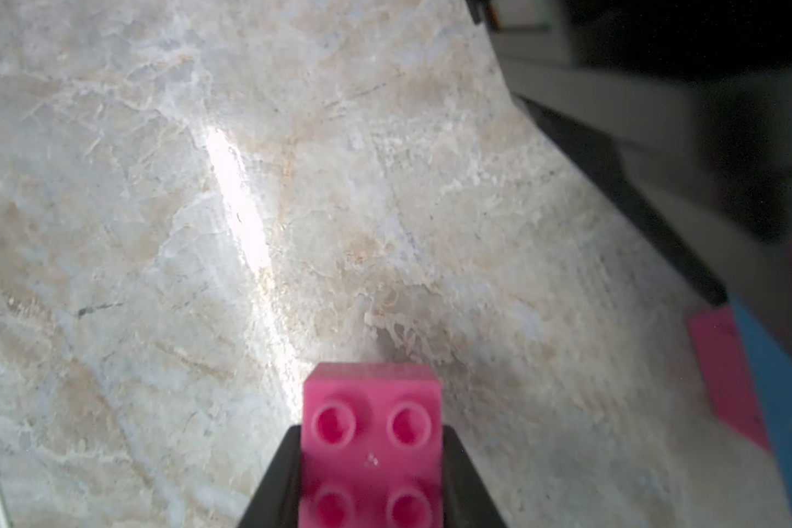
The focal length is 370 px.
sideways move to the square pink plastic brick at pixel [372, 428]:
0.003 m to the left.
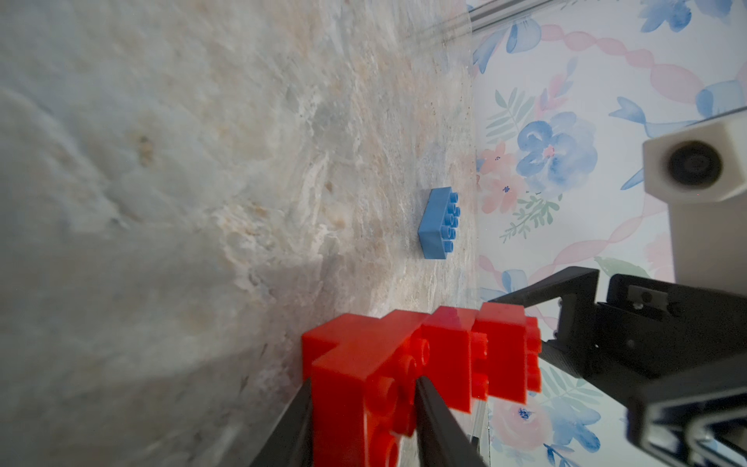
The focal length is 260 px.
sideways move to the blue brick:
0.057 m to the right.
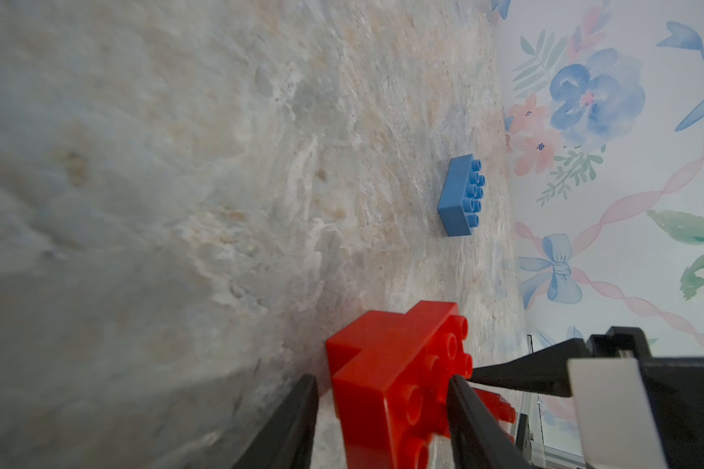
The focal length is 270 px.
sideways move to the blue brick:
0.058 m to the right.
